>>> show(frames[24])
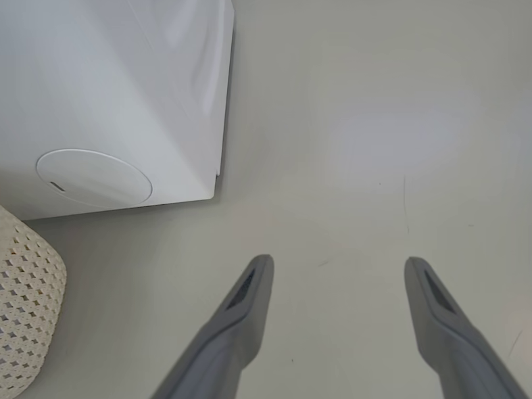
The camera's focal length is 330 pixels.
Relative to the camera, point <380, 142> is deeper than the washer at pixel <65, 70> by 168 millimeters.
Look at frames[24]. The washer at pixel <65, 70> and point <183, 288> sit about 230 millimeters from each other.
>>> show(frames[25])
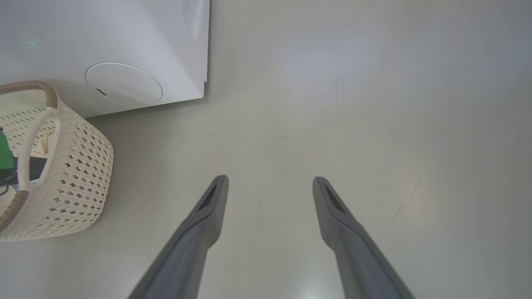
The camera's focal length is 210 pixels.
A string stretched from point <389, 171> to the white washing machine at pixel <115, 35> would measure 389 millimeters.
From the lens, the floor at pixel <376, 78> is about 364 millimeters away.
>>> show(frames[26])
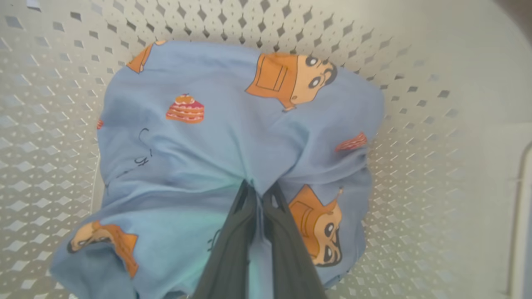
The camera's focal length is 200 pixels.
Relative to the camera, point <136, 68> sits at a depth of 124 millimeters.
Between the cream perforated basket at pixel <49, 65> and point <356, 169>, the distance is 187 millimeters.
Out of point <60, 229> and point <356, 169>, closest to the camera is point <356, 169>.
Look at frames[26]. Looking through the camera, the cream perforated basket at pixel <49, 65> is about 115 millimeters away.
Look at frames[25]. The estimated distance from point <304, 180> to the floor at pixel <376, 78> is 218 millimeters.
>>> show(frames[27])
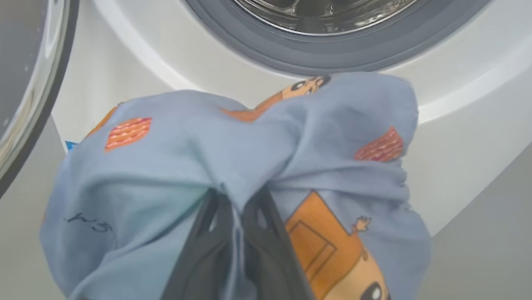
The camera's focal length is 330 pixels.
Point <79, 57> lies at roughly 336 millimeters from the camera.
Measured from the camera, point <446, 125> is 377 millimeters away.
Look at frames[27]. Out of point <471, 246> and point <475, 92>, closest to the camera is point <475, 92>.
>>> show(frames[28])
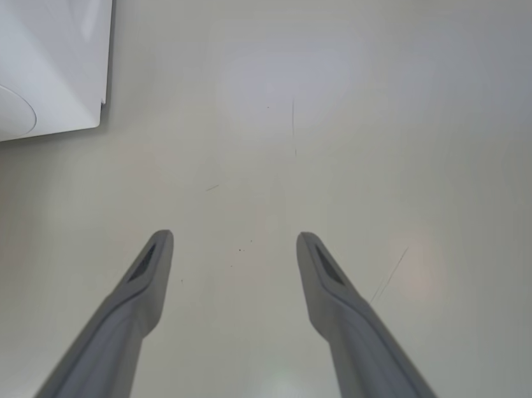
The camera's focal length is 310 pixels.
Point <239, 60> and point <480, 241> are 339 millimeters apart.
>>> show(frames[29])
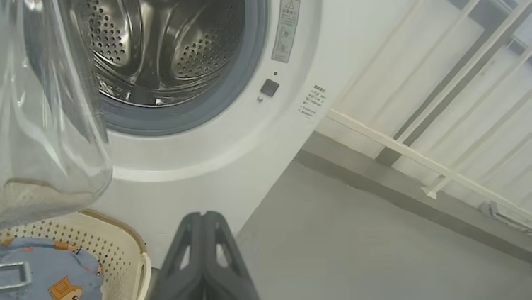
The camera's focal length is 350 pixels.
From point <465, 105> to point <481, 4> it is 436 millimeters.
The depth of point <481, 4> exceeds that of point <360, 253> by 198 millimeters.
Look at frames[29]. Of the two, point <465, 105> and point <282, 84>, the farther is point <465, 105>.
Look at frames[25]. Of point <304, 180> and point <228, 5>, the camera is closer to point <304, 180>.
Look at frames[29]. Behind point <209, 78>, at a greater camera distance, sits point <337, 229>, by 723 millimeters.
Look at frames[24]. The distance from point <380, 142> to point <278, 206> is 162 millimeters.
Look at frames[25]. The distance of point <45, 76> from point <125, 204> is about 217 millimeters.
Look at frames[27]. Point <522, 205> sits 713 millimeters from the camera.
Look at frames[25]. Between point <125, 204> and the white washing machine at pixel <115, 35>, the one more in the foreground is the white washing machine at pixel <115, 35>.
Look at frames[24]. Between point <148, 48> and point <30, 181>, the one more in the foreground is point <148, 48>.
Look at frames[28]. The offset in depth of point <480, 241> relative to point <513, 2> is -134 millimeters.
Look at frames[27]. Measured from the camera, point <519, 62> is 322 millimeters away.
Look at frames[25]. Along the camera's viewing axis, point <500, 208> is 265 millimeters out.
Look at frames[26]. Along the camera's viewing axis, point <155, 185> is 107 millimeters out.
